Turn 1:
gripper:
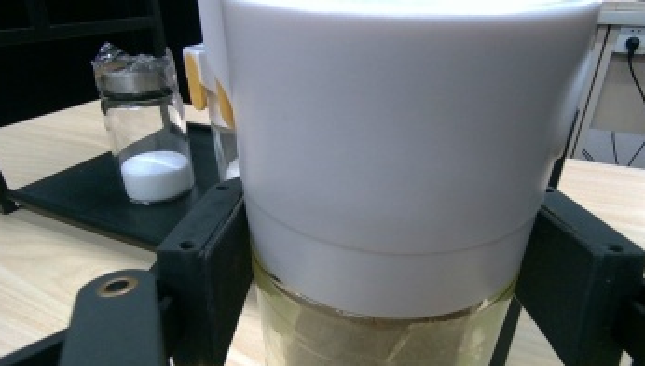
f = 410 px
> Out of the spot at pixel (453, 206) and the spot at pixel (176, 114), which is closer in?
the spot at pixel (453, 206)
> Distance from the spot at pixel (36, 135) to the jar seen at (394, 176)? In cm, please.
about 58.2 centimetres
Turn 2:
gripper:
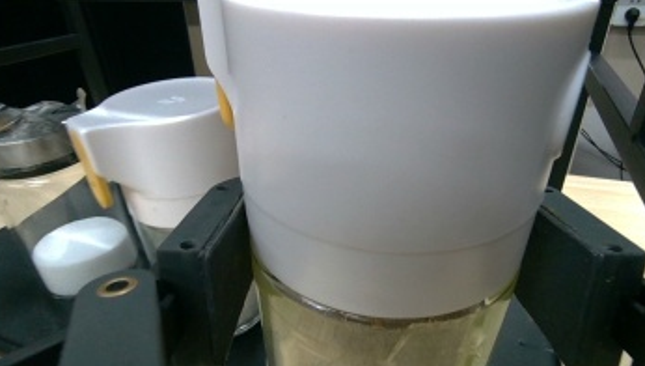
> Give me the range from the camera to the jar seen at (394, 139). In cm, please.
about 4.5 centimetres
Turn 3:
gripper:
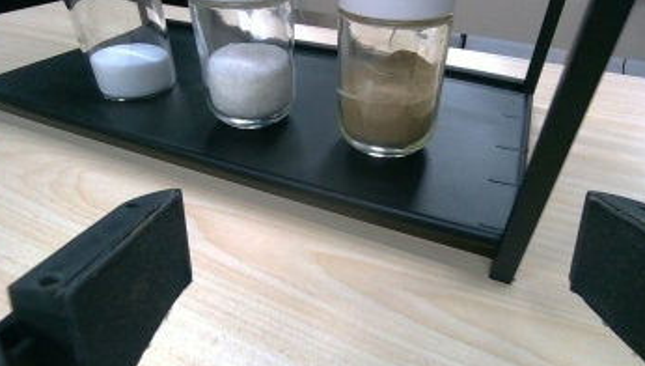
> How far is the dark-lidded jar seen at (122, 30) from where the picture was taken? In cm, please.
about 27.0 centimetres
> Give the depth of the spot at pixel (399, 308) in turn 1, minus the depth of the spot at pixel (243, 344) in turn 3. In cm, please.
-9.8 centimetres
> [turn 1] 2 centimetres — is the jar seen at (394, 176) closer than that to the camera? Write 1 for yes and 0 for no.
0
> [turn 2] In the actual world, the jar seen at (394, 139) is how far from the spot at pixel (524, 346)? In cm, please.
about 20.8 centimetres
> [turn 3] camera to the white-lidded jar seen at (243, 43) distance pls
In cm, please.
about 22.9 centimetres
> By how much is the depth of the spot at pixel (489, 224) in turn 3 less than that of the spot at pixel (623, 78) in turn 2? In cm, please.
108.3 centimetres
